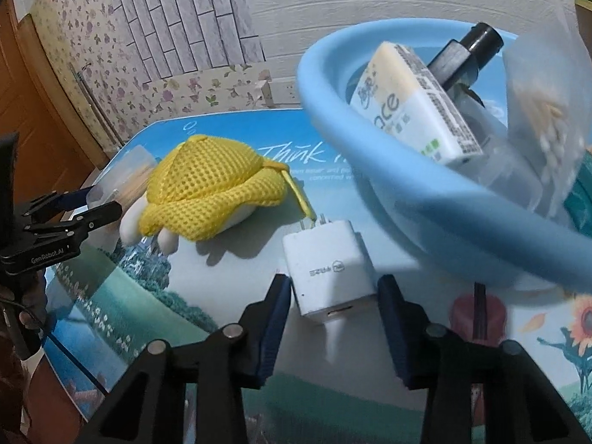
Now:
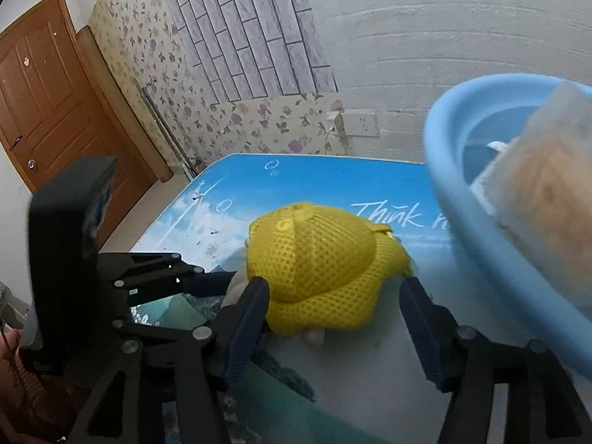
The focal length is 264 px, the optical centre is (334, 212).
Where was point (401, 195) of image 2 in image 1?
[306, 136]
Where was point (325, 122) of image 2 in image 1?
[253, 91]
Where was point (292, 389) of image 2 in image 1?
[199, 326]
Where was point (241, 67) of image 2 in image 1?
[172, 43]
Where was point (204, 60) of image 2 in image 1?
[137, 39]
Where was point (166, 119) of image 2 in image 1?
[100, 103]
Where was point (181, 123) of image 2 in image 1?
[115, 105]
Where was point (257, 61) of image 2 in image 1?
[188, 36]
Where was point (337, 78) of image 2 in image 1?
[264, 48]
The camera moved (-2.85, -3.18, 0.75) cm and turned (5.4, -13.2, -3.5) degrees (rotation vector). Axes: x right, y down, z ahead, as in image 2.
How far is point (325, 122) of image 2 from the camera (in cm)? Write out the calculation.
Same point in image 1: (253, 91)
Lens distortion: too large to triangulate
Estimated depth ≈ 88.2 cm
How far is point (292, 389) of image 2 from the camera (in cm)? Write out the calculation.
Same point in image 1: (199, 326)
Lens distortion: too large to triangulate
Estimated depth ≈ 13.4 cm
